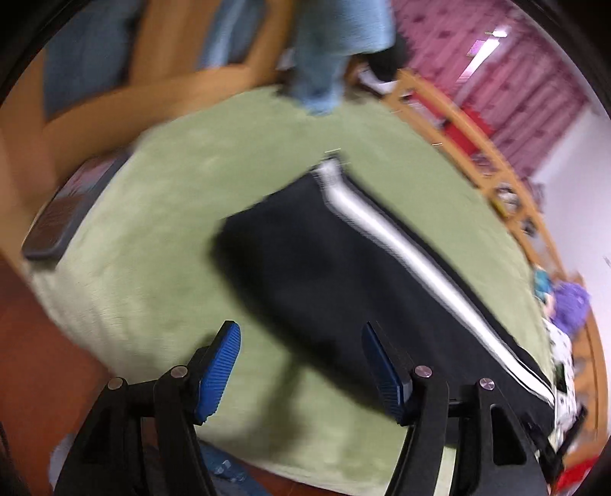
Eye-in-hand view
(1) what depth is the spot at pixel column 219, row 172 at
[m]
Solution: about 0.210 m
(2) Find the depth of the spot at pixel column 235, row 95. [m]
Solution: about 0.332 m
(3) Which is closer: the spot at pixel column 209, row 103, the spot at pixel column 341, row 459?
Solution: the spot at pixel column 341, row 459
